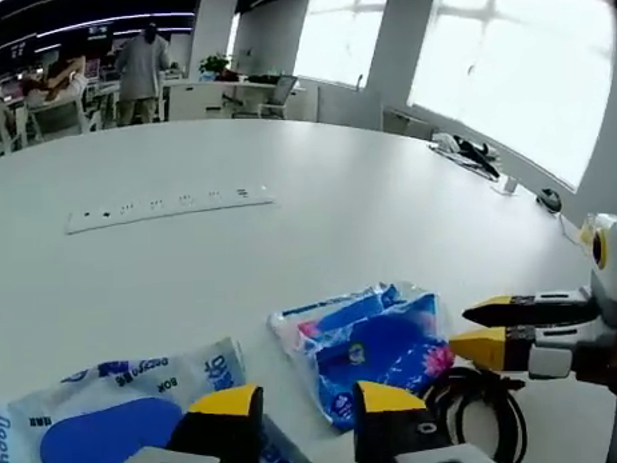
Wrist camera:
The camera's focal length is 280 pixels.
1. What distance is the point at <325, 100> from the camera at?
149.1 centimetres.
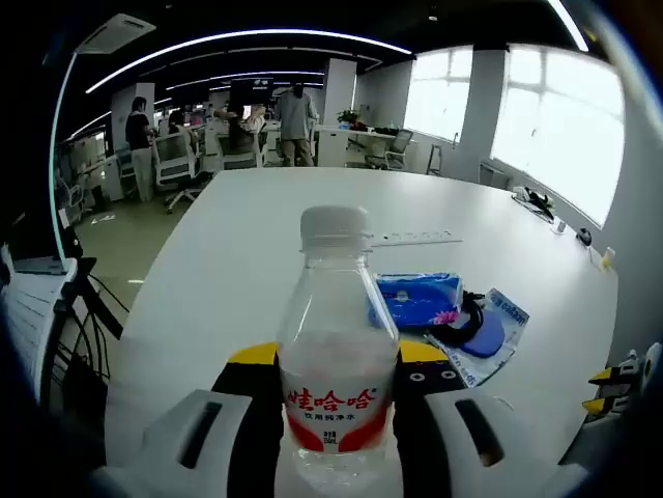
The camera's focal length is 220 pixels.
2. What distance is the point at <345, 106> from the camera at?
477.9 centimetres.
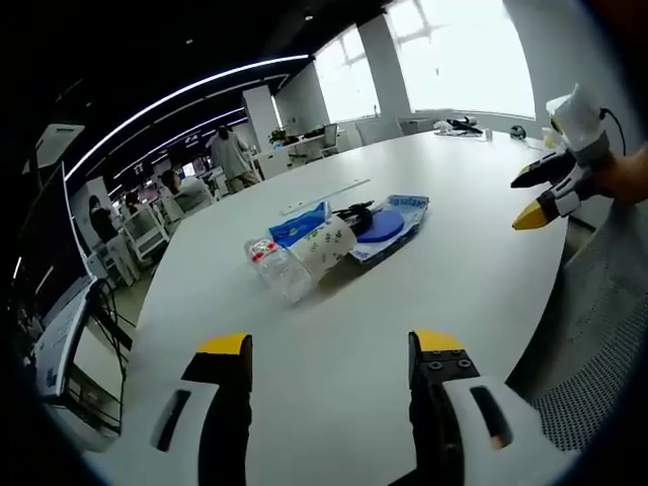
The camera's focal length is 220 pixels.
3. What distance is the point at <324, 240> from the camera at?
27.5 centimetres.
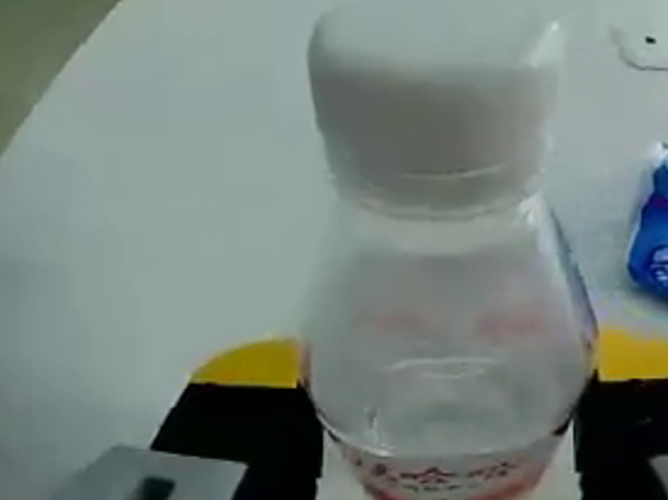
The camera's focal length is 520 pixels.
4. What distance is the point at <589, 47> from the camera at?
32.7 centimetres.
